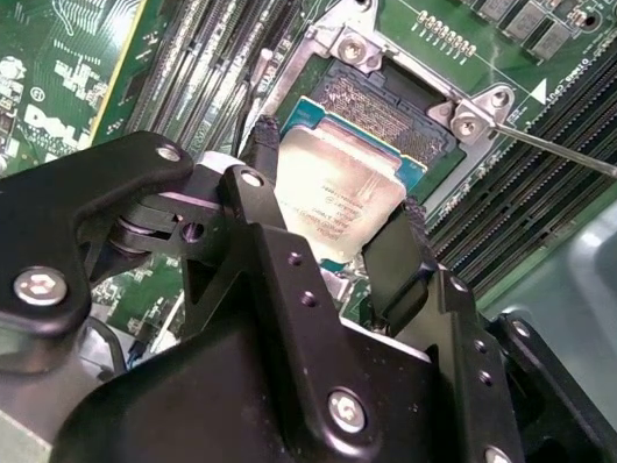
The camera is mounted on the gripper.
dist the socket at (390,107) to the spot at (480,428)?
Answer:
11.0cm
does the spot at (218,200) exceed 6.6cm in distance from the camera
Answer:
yes
Let me know the depth of the cpu at (326,207).
Answer:
14.9cm
For this image, determine the depth of the socket at (390,107).
Answer:
15.6cm
Depth to the spot at (245,48), please.
Answer:
14.9cm
Has the spot at (480,428) got more than 3.2cm of space between it and the camera?
Answer:
yes
What's the camera's distance to the spot at (239,410)?
Answer:
6.2cm
Checking: how far is the spot at (389,106) from my camera right now?
Answer:
15.6cm
